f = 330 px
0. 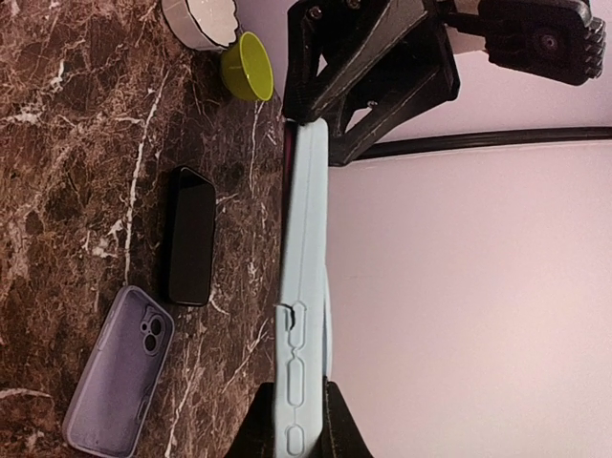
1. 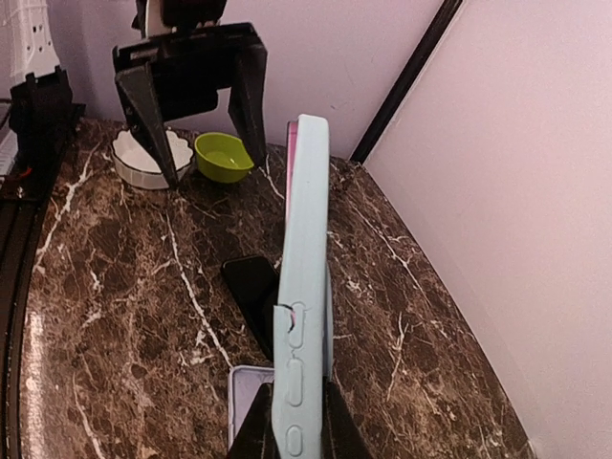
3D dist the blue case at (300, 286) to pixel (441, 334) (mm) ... 531
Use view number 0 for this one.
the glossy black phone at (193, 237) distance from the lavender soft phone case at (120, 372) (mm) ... 166
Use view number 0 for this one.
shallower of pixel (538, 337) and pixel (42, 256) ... pixel (42, 256)
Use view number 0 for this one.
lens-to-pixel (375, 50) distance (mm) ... 109
